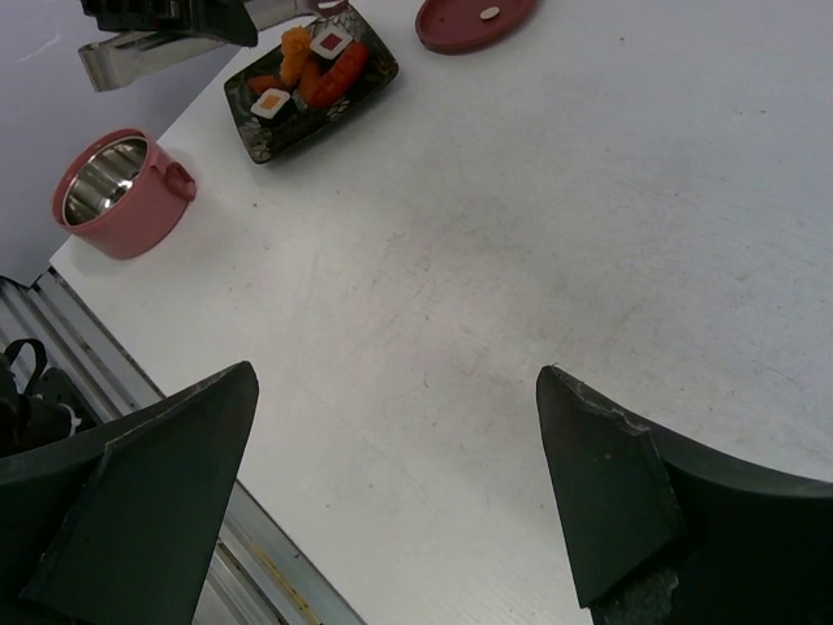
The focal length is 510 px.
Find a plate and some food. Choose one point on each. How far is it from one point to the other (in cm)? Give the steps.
Plate: pixel (264, 139), depth ≈ 57.8 cm
Food: pixel (296, 39), depth ≈ 60.4 cm
Offset in the image plane ≈ 13.3 cm
Depth offset = 60.4 − 57.8 = 2.6 cm
Straight-line distance = √(offset in the image plane² + depth offset²) = √(13.3² + 2.6²) = 13.6 cm
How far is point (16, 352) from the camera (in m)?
0.607
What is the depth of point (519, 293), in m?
0.406
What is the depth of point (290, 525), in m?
0.391
